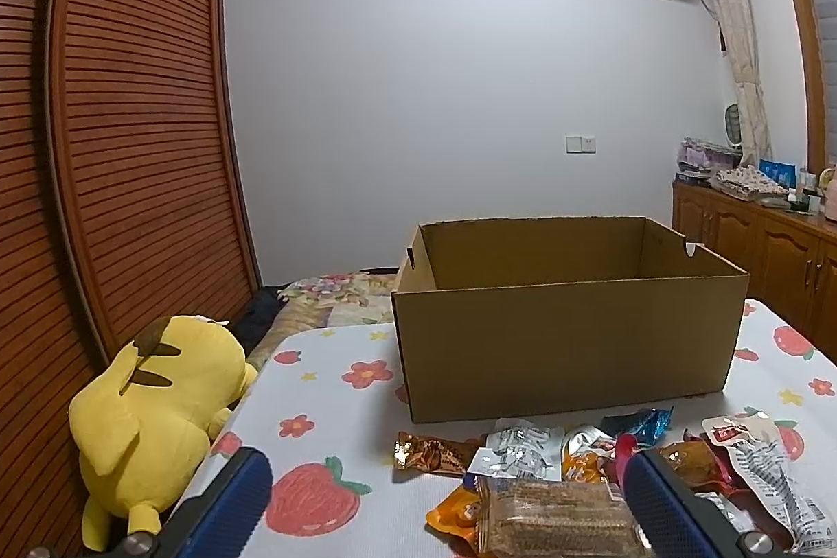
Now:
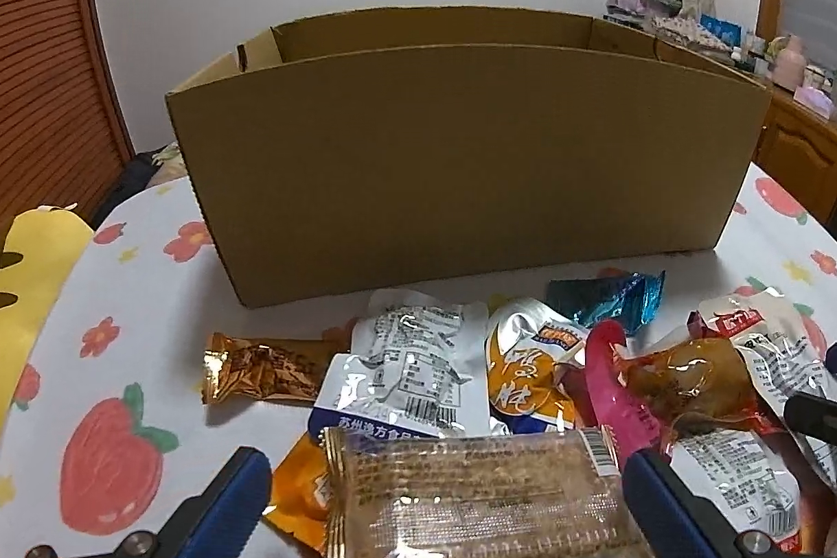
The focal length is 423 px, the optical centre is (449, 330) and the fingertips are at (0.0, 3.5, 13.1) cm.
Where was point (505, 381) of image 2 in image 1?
[571, 466]
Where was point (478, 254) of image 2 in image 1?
[561, 400]
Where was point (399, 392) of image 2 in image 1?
[514, 467]
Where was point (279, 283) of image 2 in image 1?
[440, 410]
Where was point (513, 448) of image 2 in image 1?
[570, 486]
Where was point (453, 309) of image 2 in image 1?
[544, 429]
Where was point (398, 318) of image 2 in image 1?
[514, 432]
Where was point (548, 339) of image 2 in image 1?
[597, 446]
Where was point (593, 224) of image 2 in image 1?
[632, 381]
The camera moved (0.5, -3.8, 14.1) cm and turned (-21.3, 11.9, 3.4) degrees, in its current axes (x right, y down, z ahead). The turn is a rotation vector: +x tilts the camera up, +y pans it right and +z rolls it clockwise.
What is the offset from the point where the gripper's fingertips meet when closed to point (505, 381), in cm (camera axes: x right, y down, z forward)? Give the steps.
Same point in image 1: (571, 466)
Lens distortion: too large to triangulate
Depth ≈ 16.4 cm
Right of the camera = (x - centre x) * depth / focal length = (505 - 449) * 16.4 / 423 = 2.2 cm
Down from the camera = (y - centre y) * depth / focal length = (381 - 330) * 16.4 / 423 = 2.0 cm
From the fingertips = (right, down, depth) - fingertips = (2.2, 2.0, 16.4) - (0.0, 3.5, 13.1) = (2.2, -1.5, 3.3) cm
Between the fingers? no
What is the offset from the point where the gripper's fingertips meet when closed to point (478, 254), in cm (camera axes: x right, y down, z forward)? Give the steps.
Same point in image 1: (561, 400)
Lens distortion: too large to triangulate
Depth ≈ 21.5 cm
Right of the camera = (x - centre x) * depth / focal length = (478 - 449) * 21.5 / 423 = 1.5 cm
Down from the camera = (y - centre y) * depth / focal length = (254 - 330) * 21.5 / 423 = -3.9 cm
From the fingertips = (right, down, depth) - fingertips = (1.5, -3.9, 21.5) - (0.0, 3.5, 13.1) = (1.5, -7.4, 8.4) cm
Between the fingers? no
